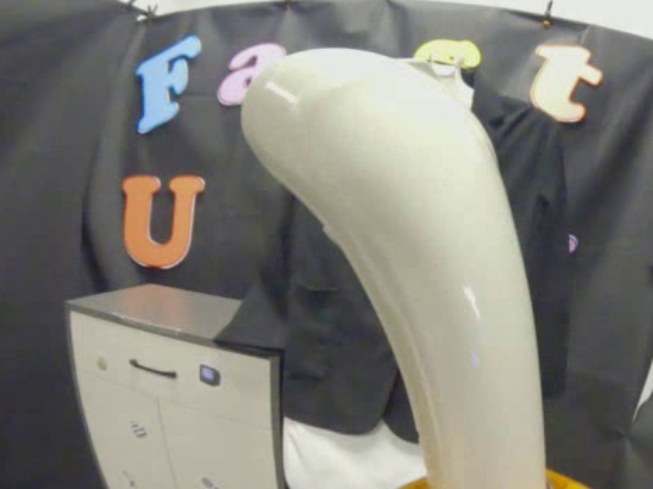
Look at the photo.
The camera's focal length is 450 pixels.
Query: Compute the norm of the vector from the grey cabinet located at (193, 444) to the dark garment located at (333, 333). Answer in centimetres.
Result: 41.1 cm
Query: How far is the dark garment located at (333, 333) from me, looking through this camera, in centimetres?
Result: 66.2 cm
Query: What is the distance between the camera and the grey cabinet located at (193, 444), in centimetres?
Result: 76.4 cm
